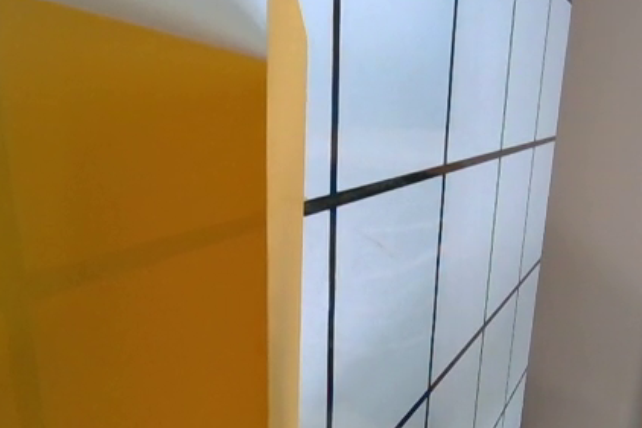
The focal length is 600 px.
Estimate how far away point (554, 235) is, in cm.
55.9
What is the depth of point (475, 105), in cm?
27.1
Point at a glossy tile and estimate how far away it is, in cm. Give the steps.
Location: (469, 188)
Edge pixels: (458, 351), (472, 167)
Span in the image = sqrt((472 - 458)^2 + (351 - 167)^2) = 185 px
True span ≈ 9.4 cm
Depth = focal length * true span / span in the image = 600 * 9.4 / 185 = 30.5 cm
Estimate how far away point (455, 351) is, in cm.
30.9
